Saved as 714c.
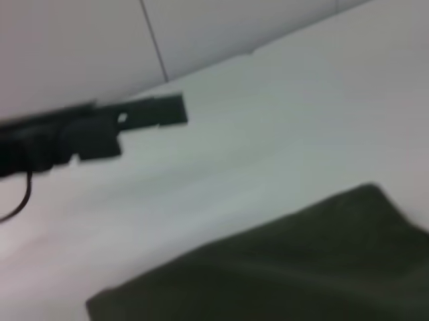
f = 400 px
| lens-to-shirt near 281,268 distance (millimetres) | 296 |
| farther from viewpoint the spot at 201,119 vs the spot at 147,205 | spot at 201,119 |
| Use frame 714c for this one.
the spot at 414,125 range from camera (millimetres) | 429 |
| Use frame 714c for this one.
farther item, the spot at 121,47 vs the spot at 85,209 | spot at 121,47 |
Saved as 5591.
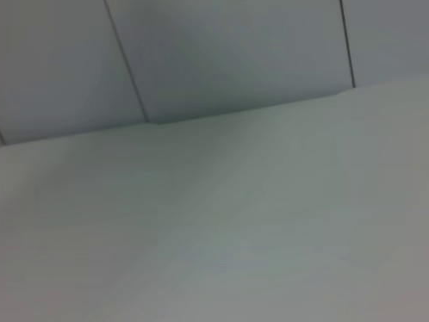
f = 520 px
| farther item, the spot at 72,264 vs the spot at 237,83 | spot at 237,83 |
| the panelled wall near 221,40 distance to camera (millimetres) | 897 |
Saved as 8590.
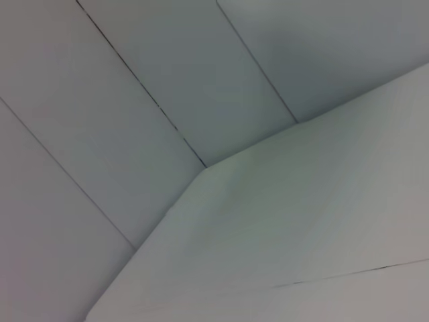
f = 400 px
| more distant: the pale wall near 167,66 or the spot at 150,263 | pale wall near 167,66 |
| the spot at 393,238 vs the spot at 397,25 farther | spot at 397,25 |
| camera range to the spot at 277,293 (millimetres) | 528 |
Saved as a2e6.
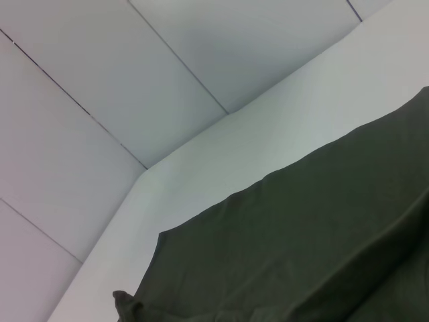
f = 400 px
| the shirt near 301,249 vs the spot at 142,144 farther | spot at 142,144 |
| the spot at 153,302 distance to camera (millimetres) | 616 |
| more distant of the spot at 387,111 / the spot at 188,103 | spot at 188,103 |
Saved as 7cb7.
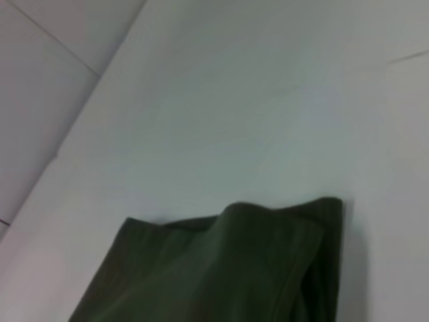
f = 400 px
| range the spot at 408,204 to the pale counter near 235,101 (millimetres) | 267 |
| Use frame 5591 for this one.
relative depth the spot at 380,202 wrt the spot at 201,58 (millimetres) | -382 |
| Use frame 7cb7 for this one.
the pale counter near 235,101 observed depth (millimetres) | 491 |
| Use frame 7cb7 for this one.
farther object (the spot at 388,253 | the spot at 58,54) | spot at 58,54 |
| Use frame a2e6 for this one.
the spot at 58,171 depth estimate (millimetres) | 1113 |
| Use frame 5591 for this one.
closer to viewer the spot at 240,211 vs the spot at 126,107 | spot at 240,211 |
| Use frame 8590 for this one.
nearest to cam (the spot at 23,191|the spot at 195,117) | spot at 23,191 |
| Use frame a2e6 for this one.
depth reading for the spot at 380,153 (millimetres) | 489 |
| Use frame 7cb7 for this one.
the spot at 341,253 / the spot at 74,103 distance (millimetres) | 787 |
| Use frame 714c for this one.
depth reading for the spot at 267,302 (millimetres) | 277 |
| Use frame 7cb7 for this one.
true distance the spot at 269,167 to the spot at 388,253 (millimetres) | 146 |
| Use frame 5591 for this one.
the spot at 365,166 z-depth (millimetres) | 625 |
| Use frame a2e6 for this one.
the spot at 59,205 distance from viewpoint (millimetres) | 1086 |
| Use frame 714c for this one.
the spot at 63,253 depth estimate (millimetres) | 380 |
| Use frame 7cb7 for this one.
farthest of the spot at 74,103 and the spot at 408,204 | spot at 74,103 |
